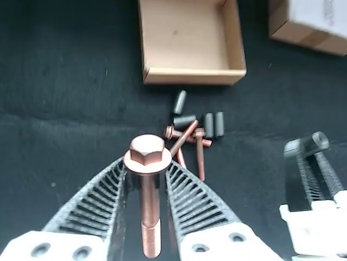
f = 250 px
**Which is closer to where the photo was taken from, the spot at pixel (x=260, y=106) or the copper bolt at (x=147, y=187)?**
copper bolt at (x=147, y=187)

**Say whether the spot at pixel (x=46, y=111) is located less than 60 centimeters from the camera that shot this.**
yes

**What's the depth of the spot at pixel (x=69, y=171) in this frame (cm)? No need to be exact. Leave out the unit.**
31

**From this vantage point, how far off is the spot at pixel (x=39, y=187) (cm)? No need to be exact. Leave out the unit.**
30

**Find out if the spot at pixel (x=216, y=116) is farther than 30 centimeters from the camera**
yes

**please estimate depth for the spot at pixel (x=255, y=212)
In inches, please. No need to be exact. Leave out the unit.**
15

